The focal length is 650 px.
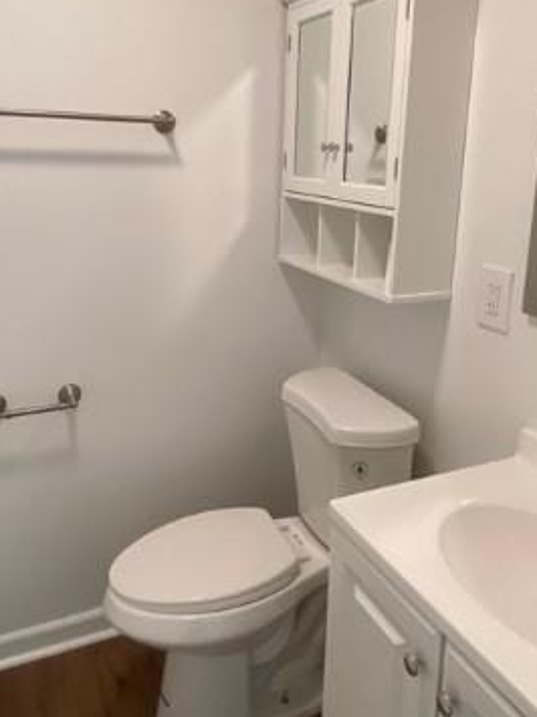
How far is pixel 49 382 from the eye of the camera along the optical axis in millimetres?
1831

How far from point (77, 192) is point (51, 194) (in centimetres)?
7

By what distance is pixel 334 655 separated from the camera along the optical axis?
1.27 metres

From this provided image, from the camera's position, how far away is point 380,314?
1828 millimetres

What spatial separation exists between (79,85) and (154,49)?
0.22 metres

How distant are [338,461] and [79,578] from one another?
3.05 feet

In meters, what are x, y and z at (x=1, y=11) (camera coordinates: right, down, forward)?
(-0.64, -0.84, 1.49)

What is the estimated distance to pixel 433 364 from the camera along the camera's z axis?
164 cm

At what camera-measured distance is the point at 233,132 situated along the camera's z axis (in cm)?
183

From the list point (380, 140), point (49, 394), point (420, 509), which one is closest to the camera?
point (420, 509)

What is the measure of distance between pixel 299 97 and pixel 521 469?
1130mm

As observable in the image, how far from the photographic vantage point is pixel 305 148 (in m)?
1.77

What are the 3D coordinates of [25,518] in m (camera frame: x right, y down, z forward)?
(-0.68, 0.42, 1.93)

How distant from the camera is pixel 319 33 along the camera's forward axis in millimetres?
1644

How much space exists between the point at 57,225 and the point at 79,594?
1.11m

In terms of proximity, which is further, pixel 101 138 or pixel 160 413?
pixel 160 413

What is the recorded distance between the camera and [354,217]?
1721 mm

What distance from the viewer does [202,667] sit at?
5.57ft

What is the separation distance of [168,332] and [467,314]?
867 millimetres

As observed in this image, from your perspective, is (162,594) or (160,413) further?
(160,413)

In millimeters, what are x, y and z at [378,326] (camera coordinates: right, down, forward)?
(313, -105, 1845)

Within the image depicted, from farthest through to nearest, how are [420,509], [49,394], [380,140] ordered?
[49,394], [380,140], [420,509]

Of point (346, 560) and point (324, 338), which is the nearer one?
point (346, 560)
